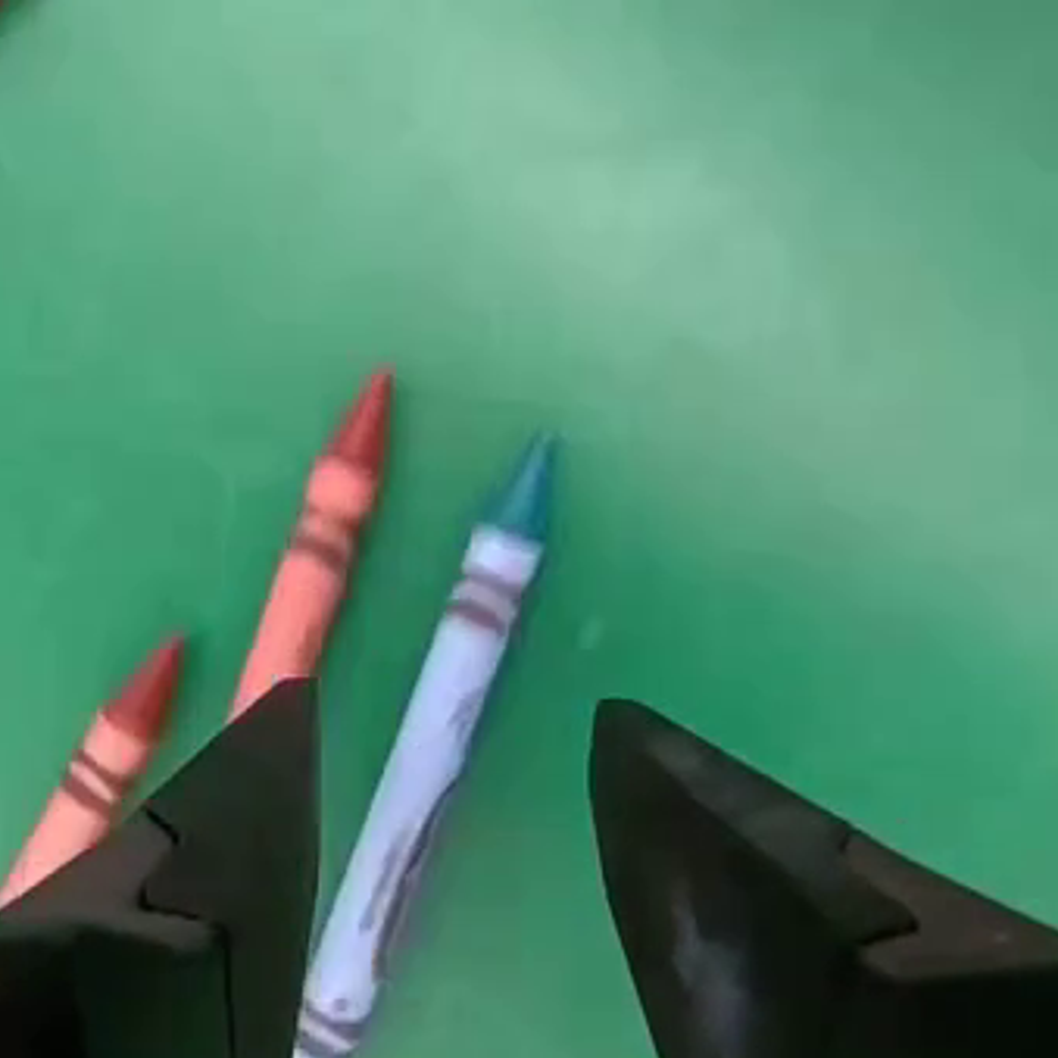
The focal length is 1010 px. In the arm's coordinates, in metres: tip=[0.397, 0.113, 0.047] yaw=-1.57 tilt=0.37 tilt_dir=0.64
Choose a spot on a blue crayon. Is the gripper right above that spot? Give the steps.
Blue crayon: at (422, 750)
Going straight down, the gripper lands at: (500, 705)
Offset right in the image ≈ -0.009 m
Offset up in the image ≈ -0.005 m
Image right, in the arm's axes = (cos(yaw), sin(yaw)) = (cos(-1.57), sin(-1.57)) = (0.001, -1.000)
Image up, in the arm's axes = (-sin(yaw), cos(yaw)) = (1.000, 0.001)
Move = offset right × image right + offset up × image up = -0.009 × (0.001, -1.000) + (-0.005) × (1.000, 0.001) = (-0.005, 0.009) m
New position = tip + move = (0.397, 0.113) + (-0.005, 0.009) = (0.392, 0.122) m
Length of the move = √((-0.005)² + 0.009²) = 0.010 m
Lined up (within 0.02 m)? 0.010 < 0.02, so yes
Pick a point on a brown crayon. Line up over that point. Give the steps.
Brown crayon: at (319, 547)
Going straight down, the gripper lands at: (500, 705)
Offset right in the image ≈ -0.022 m
Offset up in the image ≈ 0.020 m
Image right, in the arm's axes = (cos(yaw), sin(yaw)) = (cos(-1.57), sin(-1.57)) = (0.001, -1.000)
Image up, in the arm's axes = (-sin(yaw), cos(yaw)) = (1.000, 0.001)
Move = offset right × image right + offset up × image up = -0.022 × (0.001, -1.000) + 0.020 × (1.000, 0.001) = (0.020, 0.022) m
New position = tip + move = (0.397, 0.113) + (0.020, 0.022) = (0.417, 0.135) m
Length of the move = √(0.020² + 0.022²) = 0.030 m
Already lined up (within 0.02 m)? 0.030 ≥ 0.02, so no
